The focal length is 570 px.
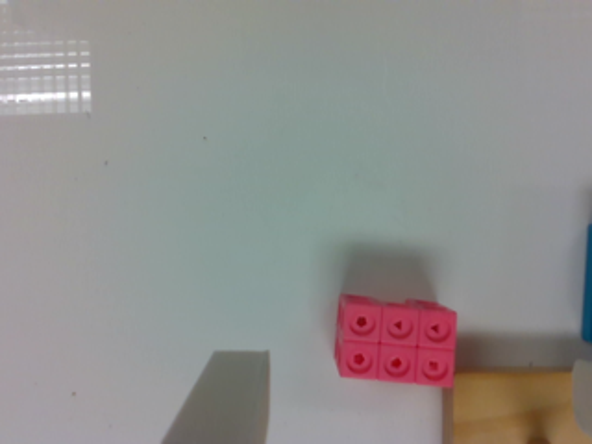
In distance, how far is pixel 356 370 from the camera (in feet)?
0.971

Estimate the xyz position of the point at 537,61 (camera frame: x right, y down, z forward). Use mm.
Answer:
(140, -93, 335)

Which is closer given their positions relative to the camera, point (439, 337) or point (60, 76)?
point (439, 337)

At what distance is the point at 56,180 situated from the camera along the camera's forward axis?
1.083 ft

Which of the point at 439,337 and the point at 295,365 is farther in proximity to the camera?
the point at 295,365

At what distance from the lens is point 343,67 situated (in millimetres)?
333

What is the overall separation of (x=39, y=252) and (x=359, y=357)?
0.628 feet

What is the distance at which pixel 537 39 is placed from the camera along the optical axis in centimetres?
33.5

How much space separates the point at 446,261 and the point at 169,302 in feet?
0.537

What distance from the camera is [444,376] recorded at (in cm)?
29.5

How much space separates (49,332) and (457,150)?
0.259 m

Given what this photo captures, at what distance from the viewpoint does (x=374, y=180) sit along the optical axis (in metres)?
0.333

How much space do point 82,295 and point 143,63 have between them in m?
0.138

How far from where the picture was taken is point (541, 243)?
33.4cm

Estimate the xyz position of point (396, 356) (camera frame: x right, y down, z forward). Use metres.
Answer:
(0.052, 0.070, 0.296)

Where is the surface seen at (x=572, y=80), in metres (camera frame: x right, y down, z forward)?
(0.161, -0.082, 0.335)

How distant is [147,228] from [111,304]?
0.048m

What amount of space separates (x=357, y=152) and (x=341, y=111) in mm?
26

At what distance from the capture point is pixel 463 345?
1.090ft

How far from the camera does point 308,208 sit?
13.08 inches
